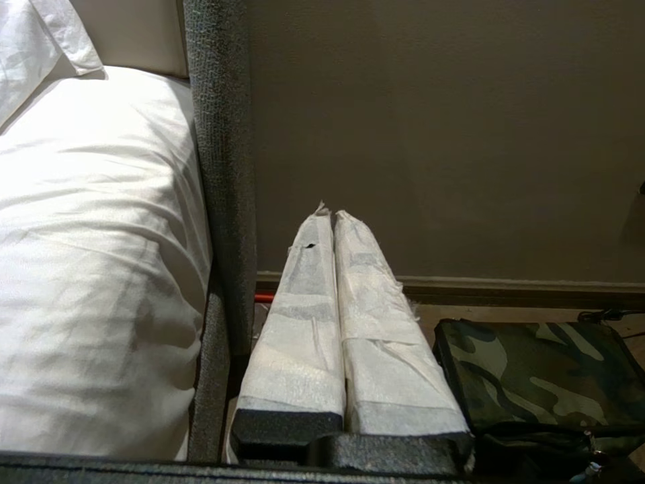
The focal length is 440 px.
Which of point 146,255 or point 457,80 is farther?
point 457,80

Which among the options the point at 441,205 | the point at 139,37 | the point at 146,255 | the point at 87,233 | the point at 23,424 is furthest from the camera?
the point at 441,205

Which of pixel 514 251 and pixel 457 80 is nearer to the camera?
pixel 457 80

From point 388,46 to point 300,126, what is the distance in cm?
19.2

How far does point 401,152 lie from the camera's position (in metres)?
0.82

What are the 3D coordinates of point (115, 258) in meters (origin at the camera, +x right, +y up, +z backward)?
(-0.153, -0.012, -0.311)

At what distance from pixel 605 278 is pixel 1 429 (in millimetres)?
1171

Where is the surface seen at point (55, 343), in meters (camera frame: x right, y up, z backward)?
(-0.154, -0.058, -0.239)

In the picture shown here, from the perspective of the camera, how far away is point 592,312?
3.537 feet

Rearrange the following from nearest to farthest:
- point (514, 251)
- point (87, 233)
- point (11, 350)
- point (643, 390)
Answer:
point (11, 350) < point (87, 233) < point (643, 390) < point (514, 251)

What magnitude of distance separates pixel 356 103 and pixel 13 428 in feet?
2.22

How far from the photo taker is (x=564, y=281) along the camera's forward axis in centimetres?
105.3

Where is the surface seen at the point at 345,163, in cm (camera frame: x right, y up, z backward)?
(3.9, 14.6, -83.1)

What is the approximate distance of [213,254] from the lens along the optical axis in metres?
0.62

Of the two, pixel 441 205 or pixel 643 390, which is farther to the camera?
pixel 441 205

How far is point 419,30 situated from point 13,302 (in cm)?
65.7

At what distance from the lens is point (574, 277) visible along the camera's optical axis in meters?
1.04

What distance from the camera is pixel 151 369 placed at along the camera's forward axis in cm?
34.4

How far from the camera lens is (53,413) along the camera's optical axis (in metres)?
0.22

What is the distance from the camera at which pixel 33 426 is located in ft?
0.67

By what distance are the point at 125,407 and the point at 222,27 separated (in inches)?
14.10

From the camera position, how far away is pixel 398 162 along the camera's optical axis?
0.83m

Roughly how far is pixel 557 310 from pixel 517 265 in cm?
17.6
